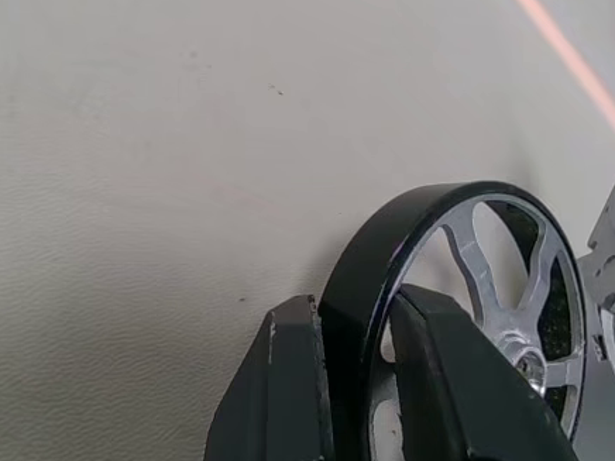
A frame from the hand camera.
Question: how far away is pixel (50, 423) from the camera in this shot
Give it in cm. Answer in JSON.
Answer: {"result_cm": 8.8}

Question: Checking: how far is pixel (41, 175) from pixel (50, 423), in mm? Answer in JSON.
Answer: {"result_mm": 46}

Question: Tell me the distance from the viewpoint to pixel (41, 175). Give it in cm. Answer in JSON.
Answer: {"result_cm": 10.5}

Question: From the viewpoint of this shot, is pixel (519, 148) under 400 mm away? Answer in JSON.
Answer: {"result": true}

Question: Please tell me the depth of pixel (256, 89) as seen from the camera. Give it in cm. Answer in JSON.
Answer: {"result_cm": 15.2}

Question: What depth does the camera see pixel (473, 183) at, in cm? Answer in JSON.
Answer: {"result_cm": 12.2}

